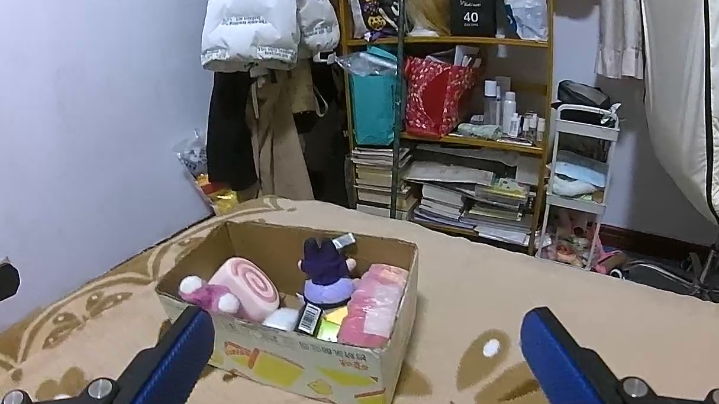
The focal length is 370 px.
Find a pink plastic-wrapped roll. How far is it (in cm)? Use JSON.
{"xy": [367, 325], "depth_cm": 31.1}
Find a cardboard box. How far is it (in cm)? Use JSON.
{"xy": [351, 376], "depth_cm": 28.9}
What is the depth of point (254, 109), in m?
1.213
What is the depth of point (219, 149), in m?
1.227
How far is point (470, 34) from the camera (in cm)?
99.7
